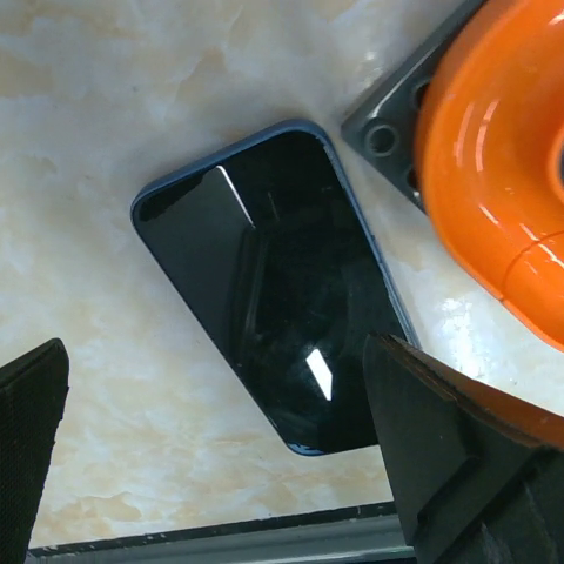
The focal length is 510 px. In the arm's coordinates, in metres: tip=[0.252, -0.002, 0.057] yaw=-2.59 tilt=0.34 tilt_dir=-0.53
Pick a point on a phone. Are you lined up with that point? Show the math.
Phone: pixel (249, 223)
Where the gripper would land: (240, 279)
Error right in the picture ≈ 0.002 m
Error up in the picture ≈ 0.023 m
Picture right, in the arm's axes = (cos(yaw), sin(yaw)) = (cos(-2.59), sin(-2.59)) = (-0.852, -0.524)
Picture up, in the arm's axes = (-sin(yaw), cos(yaw)) = (0.524, -0.852)
Move = error right × picture right + error up × picture up = 0.002 × (-0.852, -0.524) + 0.023 × (0.524, -0.852) = (0.010, -0.021) m
Target = tip + move = (0.252, -0.002) + (0.010, -0.021) = (0.262, -0.023) m
Length of the move = √(0.010² + (-0.021)²) = 0.023 m
Lined up (within 0.02 m)? 0.023 ≥ 0.02, so no
